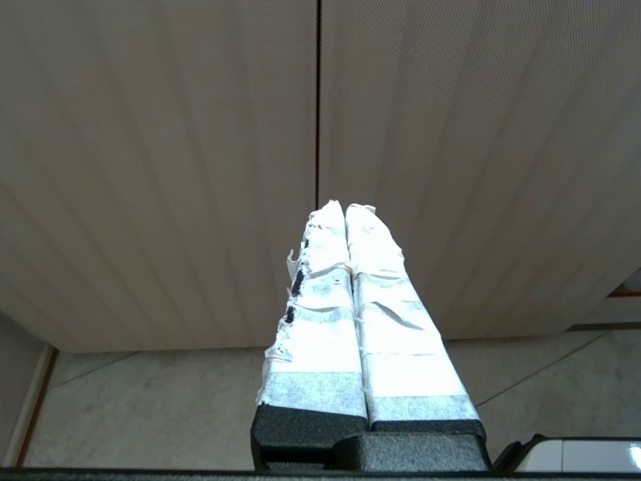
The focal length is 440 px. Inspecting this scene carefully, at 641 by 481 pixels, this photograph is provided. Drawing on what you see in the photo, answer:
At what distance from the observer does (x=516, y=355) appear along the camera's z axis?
30.35 inches

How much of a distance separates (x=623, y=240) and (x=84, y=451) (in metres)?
0.808

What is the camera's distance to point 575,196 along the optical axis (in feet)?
1.436

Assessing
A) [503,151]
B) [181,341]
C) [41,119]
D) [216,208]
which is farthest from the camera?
[181,341]

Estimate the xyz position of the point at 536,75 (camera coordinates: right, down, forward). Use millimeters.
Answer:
(157, -120, 321)

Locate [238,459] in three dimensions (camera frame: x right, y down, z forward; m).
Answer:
(-0.129, 0.341, 0.664)

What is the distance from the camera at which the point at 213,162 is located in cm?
36.9

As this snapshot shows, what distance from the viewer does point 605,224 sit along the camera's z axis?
18.99 inches

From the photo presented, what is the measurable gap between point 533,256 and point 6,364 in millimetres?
761

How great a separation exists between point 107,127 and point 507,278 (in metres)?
0.492

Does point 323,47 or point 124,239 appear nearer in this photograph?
point 323,47

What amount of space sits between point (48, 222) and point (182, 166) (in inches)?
6.72

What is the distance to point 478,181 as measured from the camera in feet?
1.350

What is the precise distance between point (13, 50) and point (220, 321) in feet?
1.398

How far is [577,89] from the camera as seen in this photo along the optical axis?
13.08 inches

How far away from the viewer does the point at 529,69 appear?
1.038ft

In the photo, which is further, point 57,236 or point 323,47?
point 57,236

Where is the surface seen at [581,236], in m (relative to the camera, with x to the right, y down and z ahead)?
(0.295, -0.005, 0.497)

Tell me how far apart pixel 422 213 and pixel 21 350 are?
656 millimetres

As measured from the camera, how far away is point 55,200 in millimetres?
399

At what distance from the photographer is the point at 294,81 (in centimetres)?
31.1

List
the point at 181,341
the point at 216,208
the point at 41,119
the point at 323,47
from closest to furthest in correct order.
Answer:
the point at 323,47, the point at 41,119, the point at 216,208, the point at 181,341

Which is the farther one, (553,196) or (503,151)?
(553,196)
